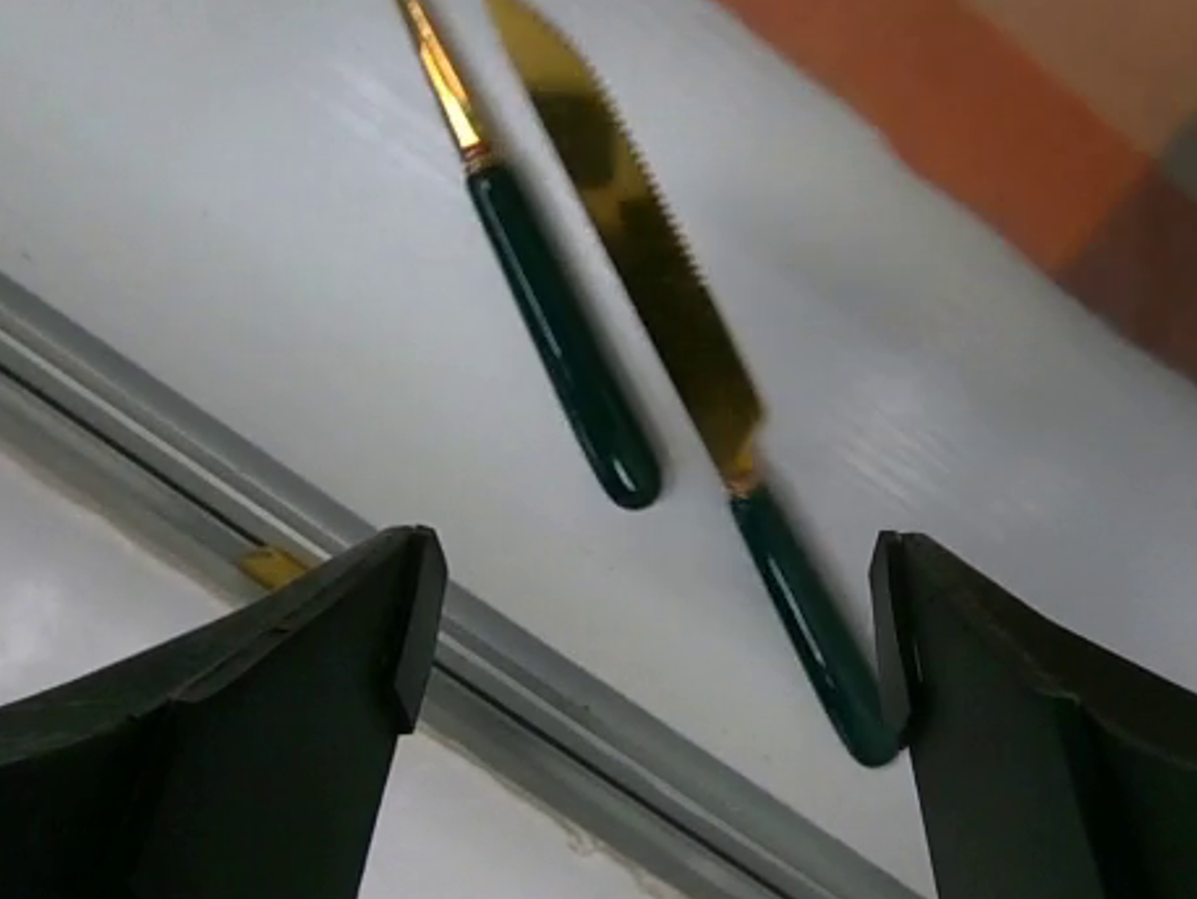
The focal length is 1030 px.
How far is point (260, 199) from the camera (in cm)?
23.2
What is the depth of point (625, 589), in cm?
25.9
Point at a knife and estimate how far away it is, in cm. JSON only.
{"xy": [625, 207], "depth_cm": 21.2}
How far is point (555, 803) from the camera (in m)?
0.29
